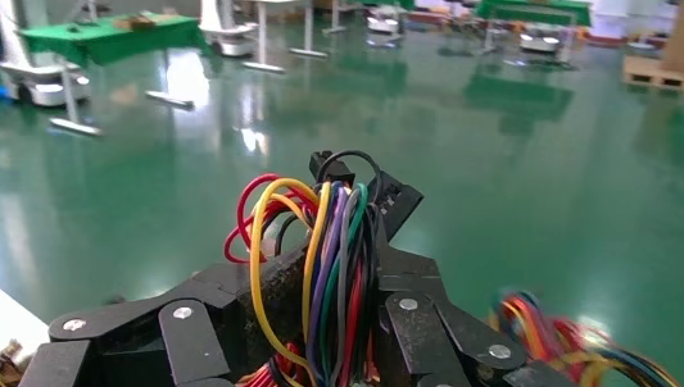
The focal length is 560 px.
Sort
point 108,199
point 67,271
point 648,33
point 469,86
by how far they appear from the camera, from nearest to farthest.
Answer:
1. point 67,271
2. point 108,199
3. point 469,86
4. point 648,33

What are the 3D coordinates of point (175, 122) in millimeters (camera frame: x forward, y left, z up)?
(3940, 1186, 502)

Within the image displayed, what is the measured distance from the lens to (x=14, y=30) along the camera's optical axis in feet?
12.613

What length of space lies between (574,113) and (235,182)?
9.960ft

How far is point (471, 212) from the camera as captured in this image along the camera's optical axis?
3.069m

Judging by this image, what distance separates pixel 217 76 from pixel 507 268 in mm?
3495

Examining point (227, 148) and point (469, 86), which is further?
point (469, 86)

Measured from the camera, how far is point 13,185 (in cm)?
291.9

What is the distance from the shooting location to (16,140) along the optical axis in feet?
11.473

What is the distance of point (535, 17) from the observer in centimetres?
679.8

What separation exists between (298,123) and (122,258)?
6.442 feet

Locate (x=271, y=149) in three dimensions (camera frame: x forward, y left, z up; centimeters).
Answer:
(355.3, 45.2, 27.7)

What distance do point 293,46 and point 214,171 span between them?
3618mm

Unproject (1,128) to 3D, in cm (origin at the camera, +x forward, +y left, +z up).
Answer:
(367.0, 229.9, 43.8)

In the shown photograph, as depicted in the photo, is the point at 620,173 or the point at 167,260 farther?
the point at 620,173

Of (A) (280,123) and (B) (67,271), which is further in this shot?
(A) (280,123)

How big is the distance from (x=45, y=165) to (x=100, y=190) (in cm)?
51.3

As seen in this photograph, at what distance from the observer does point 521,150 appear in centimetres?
391.7

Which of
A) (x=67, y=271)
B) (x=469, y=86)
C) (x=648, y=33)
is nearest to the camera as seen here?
(x=67, y=271)

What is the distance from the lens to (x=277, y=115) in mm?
4164

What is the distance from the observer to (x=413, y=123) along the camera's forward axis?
4.329 metres

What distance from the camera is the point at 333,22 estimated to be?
7.650m

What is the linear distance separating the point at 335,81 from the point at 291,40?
1.798 metres
